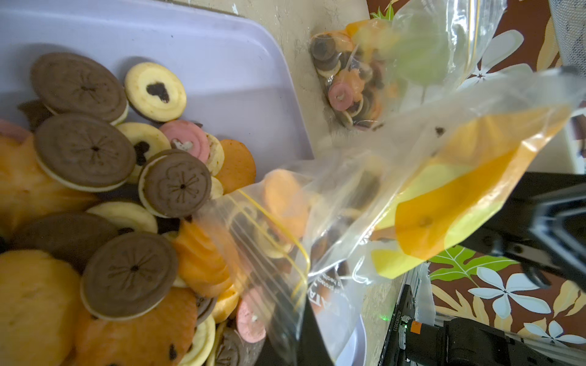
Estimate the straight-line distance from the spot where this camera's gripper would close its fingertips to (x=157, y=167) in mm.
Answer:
86

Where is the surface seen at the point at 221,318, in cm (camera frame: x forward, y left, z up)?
(11.1, 3.8, -7.0)

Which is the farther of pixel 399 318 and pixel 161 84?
pixel 399 318

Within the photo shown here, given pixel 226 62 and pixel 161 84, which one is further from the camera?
pixel 226 62

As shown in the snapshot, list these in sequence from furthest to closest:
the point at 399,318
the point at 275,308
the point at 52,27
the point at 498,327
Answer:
1. the point at 498,327
2. the point at 399,318
3. the point at 52,27
4. the point at 275,308

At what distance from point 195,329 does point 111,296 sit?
0.04 metres

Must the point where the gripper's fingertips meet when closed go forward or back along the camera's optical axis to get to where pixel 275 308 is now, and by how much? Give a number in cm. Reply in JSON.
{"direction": "back", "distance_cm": 2.3}

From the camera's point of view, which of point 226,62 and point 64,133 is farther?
point 226,62

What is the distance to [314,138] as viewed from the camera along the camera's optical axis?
0.823 ft

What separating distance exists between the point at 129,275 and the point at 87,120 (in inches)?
2.46

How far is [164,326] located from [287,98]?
19.1cm

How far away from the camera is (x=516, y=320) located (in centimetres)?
53.3

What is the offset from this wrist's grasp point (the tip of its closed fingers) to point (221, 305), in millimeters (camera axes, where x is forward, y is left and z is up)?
(13, 37, -11)

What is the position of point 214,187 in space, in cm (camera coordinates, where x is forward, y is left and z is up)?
(12.9, 4.8, -0.4)

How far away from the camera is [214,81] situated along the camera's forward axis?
0.500ft

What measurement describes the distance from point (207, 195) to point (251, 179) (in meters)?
0.05

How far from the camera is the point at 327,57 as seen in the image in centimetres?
25.7

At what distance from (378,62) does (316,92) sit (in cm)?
8.2

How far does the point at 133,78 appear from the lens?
0.352 feet

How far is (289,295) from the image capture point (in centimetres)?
7.3

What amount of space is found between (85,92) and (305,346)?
13.0 cm

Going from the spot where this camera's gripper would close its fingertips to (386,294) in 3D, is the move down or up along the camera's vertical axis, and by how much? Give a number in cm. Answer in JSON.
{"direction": "down", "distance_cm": 14.7}

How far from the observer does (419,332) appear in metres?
0.37

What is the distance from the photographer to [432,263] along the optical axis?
62.2 centimetres

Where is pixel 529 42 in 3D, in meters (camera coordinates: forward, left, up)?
(0.379, -0.441, 0.240)

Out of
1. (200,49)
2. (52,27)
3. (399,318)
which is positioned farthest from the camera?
(399,318)

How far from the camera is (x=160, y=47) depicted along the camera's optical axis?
0.416 ft
